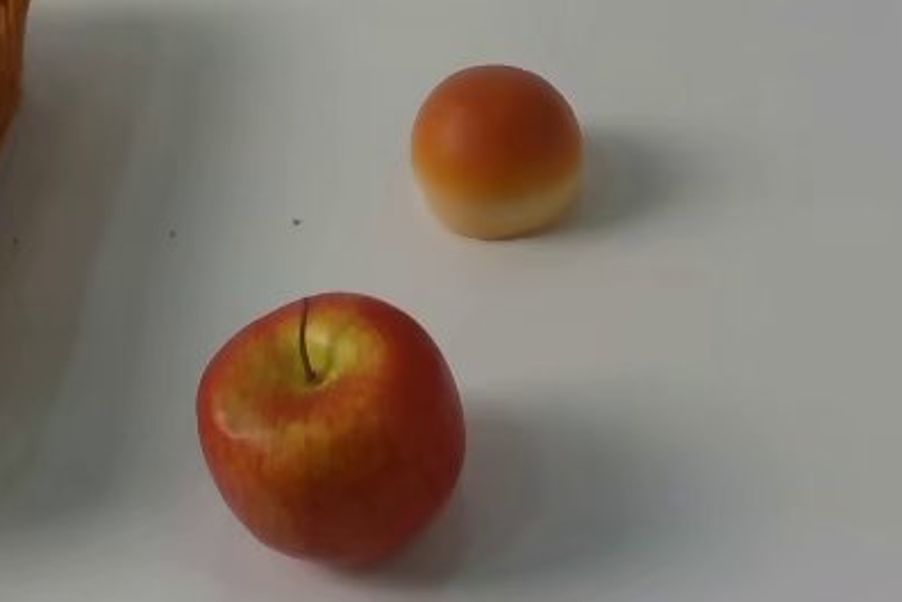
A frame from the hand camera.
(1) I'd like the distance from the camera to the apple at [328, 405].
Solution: Around 39.0 cm.
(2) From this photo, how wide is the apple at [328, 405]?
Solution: Best guess: 7.5 cm.
